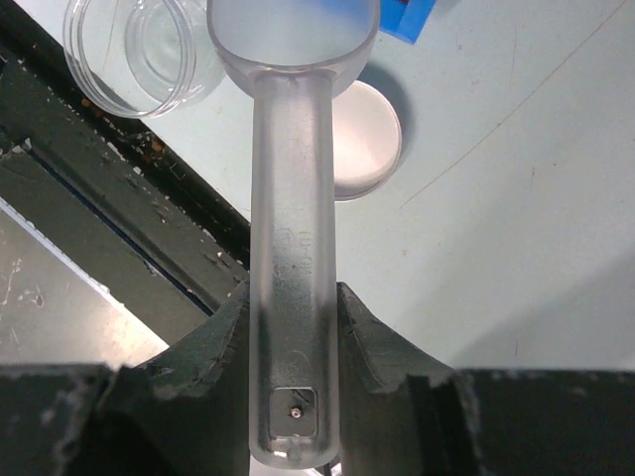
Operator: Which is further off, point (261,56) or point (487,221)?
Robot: Point (487,221).
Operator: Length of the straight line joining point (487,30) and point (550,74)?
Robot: 1.9 inches.
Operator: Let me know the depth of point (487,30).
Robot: 10.6 inches.
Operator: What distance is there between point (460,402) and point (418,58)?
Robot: 11.3 inches.
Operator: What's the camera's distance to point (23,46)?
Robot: 13.1 inches.
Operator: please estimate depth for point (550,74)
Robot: 10.8 inches.
